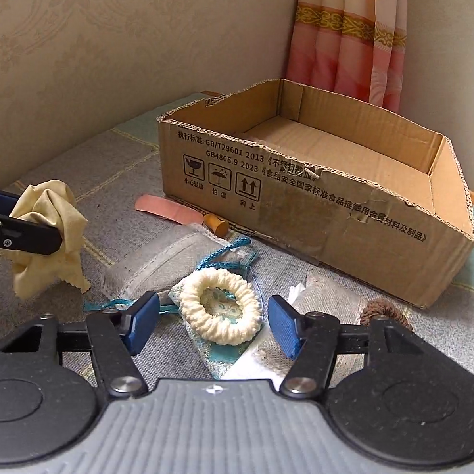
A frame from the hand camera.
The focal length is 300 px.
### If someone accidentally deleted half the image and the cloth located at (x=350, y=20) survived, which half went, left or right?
left

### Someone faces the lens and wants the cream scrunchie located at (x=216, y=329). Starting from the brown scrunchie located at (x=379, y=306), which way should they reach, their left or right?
right

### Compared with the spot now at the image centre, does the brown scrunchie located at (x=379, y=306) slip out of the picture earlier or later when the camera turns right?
later

